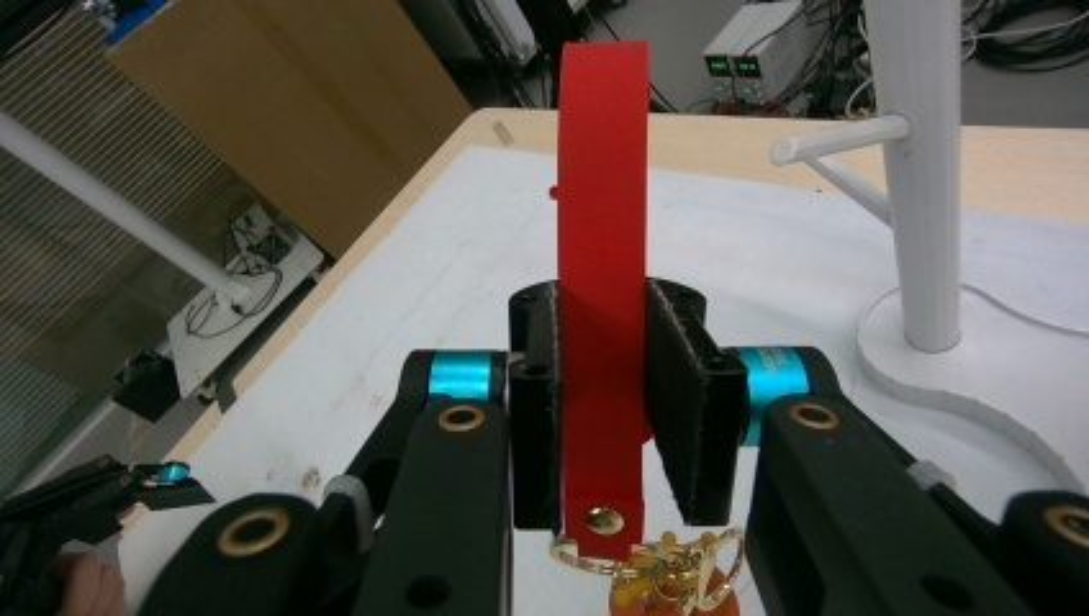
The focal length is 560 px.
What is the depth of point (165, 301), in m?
2.313
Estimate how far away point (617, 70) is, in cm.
9.5
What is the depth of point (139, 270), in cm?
227.9
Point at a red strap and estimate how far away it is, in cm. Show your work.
Pixel: (602, 80)
Edge pixels: (602, 44), (602, 558)
Apparent span = 558 - 44 = 514 px
Physical span ~ 9.6 cm
Depth = focal length * physical span / apparent span = 560 * 9.6 / 514 = 10.5 cm
